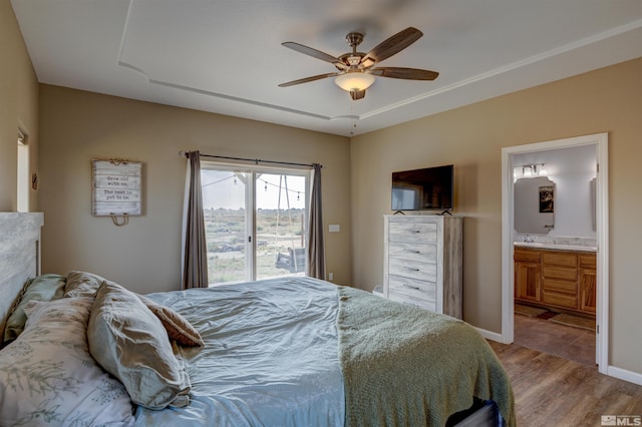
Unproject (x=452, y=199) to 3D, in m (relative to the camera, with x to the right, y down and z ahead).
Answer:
(1.58, -0.16, 3.95)

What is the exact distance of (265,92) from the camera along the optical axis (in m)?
3.63

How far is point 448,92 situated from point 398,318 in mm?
2609

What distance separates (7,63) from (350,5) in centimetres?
210

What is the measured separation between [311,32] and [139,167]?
2.49 metres

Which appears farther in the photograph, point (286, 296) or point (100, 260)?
point (100, 260)

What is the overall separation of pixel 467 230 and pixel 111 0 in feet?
12.9

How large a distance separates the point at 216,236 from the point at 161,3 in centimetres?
276

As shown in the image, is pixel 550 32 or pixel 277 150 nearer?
pixel 550 32

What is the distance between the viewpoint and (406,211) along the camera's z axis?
4582 mm

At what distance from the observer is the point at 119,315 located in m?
1.29

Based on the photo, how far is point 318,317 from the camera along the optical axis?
218 cm

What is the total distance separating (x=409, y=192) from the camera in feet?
14.2

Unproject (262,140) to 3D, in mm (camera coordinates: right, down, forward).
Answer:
(-826, -1024, 4645)

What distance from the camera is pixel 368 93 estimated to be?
3676 millimetres

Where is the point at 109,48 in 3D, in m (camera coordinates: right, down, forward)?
(-1.68, -1.31, 2.62)

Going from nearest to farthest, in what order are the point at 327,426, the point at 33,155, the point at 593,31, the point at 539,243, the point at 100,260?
the point at 327,426 → the point at 593,31 → the point at 33,155 → the point at 100,260 → the point at 539,243

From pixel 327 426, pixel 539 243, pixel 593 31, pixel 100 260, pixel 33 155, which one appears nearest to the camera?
pixel 327 426

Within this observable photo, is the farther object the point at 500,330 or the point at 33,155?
the point at 500,330

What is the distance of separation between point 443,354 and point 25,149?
136 inches

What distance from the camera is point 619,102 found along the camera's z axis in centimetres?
287

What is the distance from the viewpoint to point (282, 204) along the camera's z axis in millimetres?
4918

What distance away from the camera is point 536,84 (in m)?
3.32
